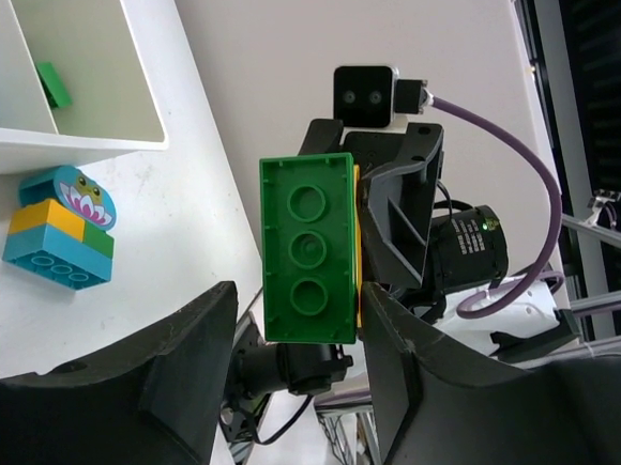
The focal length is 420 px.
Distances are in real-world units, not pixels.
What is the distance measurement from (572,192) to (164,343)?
434.9cm

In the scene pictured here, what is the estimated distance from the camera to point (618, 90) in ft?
10.412

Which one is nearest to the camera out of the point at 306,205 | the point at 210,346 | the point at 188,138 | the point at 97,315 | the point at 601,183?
the point at 210,346

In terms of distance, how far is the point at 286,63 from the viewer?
0.748 metres

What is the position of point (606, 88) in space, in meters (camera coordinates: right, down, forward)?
(2.354, -1.149, 3.271)

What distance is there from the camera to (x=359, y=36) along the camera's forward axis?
2.378 ft

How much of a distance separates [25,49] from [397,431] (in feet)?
0.943

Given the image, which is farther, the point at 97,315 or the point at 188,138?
the point at 188,138

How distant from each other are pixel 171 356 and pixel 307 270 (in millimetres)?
71

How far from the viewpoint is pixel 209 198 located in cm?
62.5

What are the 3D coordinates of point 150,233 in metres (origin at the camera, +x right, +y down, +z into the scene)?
(-0.169, 0.001, 0.446)

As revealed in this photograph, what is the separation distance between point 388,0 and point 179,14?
36.5 cm

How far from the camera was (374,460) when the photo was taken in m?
1.174

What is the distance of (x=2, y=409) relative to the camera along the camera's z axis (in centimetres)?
4.2

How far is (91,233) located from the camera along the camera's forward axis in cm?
30.8

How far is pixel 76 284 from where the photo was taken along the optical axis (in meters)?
0.313

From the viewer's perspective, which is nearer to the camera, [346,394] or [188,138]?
[188,138]

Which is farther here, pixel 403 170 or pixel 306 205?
pixel 403 170

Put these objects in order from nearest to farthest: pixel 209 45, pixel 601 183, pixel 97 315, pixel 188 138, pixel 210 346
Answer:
pixel 210 346, pixel 97 315, pixel 188 138, pixel 209 45, pixel 601 183

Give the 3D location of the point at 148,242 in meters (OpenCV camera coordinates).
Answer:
(-0.168, 0.010, 0.437)

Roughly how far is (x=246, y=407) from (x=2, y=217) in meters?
0.360

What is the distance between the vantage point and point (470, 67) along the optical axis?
28.12 inches
